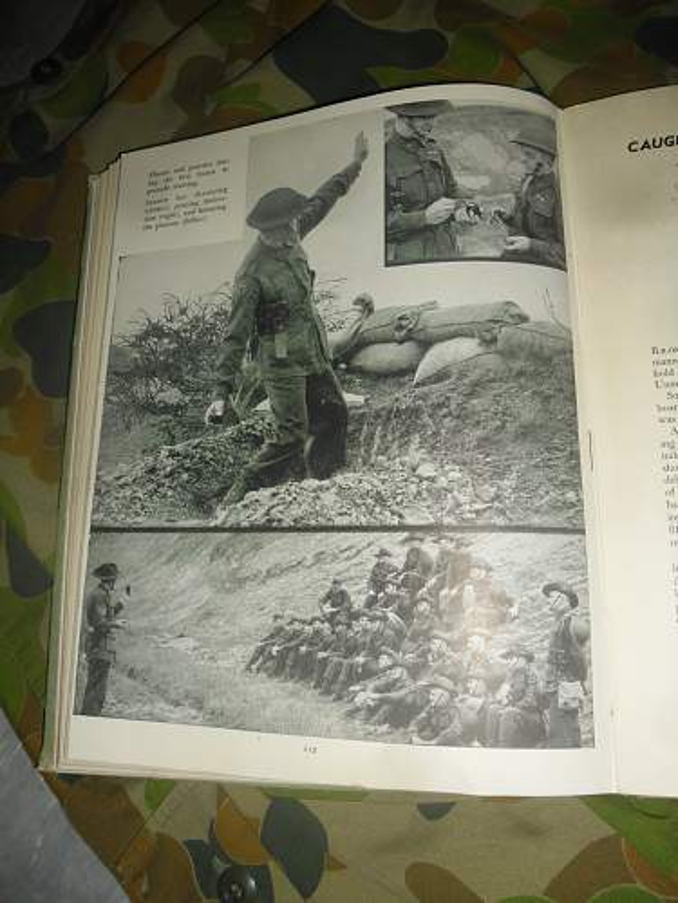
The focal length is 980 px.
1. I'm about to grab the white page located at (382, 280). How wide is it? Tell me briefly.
Looks like 17.9 centimeters.
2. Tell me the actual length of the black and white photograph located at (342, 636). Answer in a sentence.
My estimate is 17.5 centimeters.
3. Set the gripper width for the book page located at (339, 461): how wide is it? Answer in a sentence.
That'd be about 18.2 centimeters.
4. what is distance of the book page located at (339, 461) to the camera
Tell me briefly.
Roughly 35.0 centimeters from the viewpoint.
